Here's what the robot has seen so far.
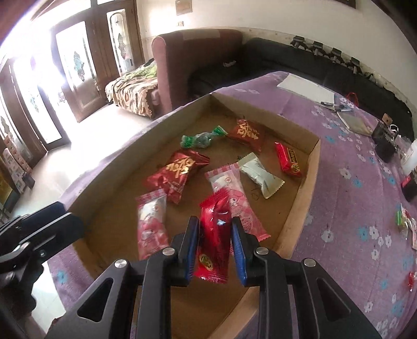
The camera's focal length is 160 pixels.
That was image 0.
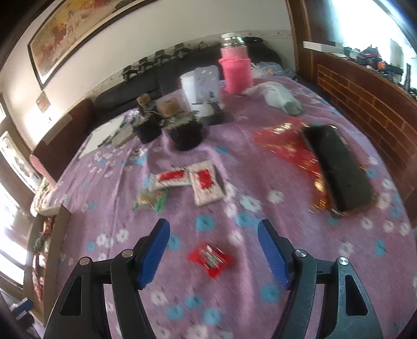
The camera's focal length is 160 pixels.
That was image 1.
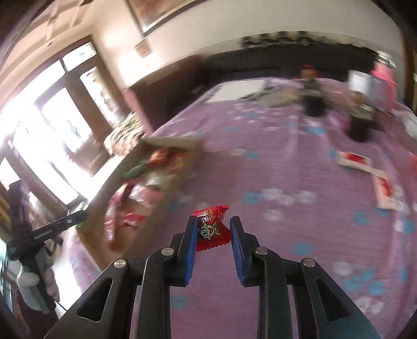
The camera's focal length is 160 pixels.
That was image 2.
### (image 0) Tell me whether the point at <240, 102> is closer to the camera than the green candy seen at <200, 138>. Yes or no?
no

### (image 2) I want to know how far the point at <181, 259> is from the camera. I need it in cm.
7.3

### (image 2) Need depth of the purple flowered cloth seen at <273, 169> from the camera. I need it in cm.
24.5

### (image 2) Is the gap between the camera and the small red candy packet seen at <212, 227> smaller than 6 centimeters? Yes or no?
no

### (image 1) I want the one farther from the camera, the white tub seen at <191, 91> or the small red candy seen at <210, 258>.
white tub

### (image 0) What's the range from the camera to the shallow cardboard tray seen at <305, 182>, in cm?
17.7

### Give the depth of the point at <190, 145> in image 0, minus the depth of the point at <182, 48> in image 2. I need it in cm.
-130.6

